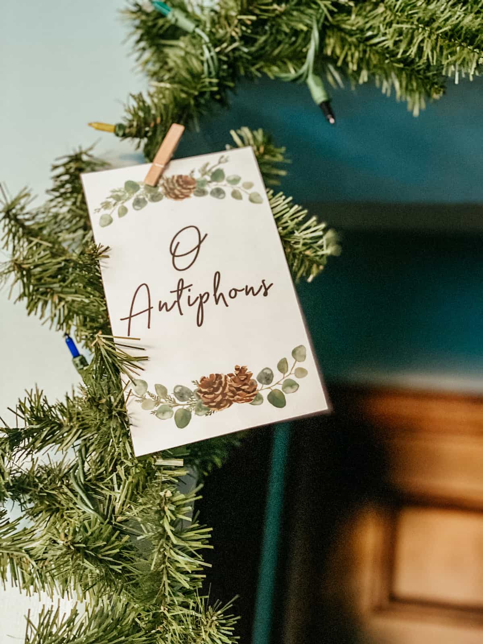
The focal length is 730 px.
How much jaw opening does the white card require in cm? Write numbers in words.
Answer: Nine centimetres.
What would the wooden clothespin measure tip to tip in cm? Write numbers in words.
Answer: Four centimetres.
what depth is the wooden clothespin at
Report lengths in cm. Write numbers in words.
Answer: Forty centimetres.
How long is the white card, measured along its longest visible side in cm? Write numbers in words.
Answer: Fourteen centimetres.
